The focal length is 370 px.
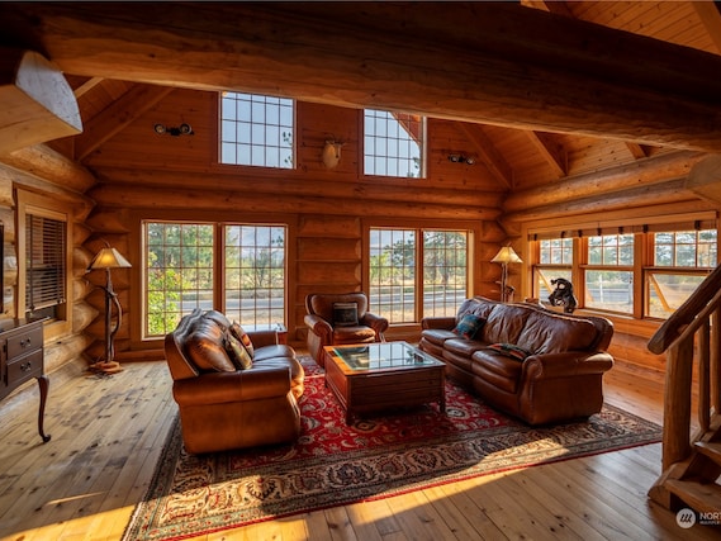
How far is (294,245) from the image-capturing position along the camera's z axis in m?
6.10

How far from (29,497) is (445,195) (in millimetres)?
6346

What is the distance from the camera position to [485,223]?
715 centimetres

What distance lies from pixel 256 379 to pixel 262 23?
86.4 inches

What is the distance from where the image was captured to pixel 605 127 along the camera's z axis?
2.51 meters

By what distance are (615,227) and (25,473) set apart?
6783 mm

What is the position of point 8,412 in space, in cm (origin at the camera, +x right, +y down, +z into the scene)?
(-322, 130, 341)

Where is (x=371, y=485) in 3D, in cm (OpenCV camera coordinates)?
(7, 139, 237)

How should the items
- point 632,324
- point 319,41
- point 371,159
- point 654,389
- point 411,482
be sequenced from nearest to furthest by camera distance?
1. point 319,41
2. point 411,482
3. point 654,389
4. point 632,324
5. point 371,159

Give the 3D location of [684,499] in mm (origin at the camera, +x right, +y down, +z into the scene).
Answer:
(1818, 1284, 2044)

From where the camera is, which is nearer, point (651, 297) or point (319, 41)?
point (319, 41)

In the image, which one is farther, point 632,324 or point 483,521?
point 632,324

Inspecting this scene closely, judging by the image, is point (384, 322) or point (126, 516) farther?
point (384, 322)

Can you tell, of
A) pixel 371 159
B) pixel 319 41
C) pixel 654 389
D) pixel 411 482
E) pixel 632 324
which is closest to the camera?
pixel 319 41

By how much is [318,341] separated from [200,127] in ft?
12.3

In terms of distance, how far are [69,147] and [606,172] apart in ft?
24.0

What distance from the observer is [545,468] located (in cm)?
256

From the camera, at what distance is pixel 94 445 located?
2921 millimetres

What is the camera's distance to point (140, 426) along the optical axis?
3263mm

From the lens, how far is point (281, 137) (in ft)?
20.1

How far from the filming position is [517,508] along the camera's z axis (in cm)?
216

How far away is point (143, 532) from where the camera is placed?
78.4 inches

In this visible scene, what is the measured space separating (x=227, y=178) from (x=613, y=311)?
617 cm
